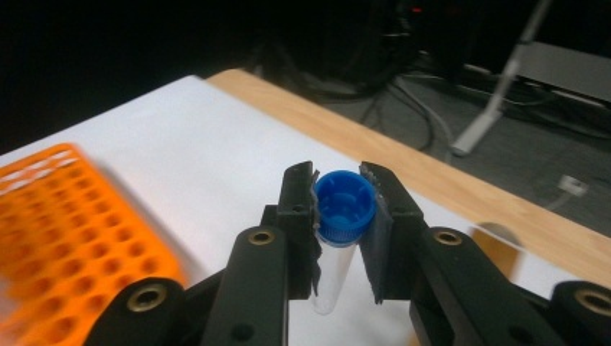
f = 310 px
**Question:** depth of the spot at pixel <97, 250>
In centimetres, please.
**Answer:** 26.6 cm

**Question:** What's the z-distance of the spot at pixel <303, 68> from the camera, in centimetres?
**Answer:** 162.6 cm

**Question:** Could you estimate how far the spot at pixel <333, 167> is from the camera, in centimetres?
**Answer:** 40.6 cm

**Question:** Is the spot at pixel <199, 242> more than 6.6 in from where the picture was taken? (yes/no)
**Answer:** yes

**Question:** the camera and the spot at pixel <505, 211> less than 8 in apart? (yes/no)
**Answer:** no

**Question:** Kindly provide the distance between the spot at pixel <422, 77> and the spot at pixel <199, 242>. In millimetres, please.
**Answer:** 1884 mm

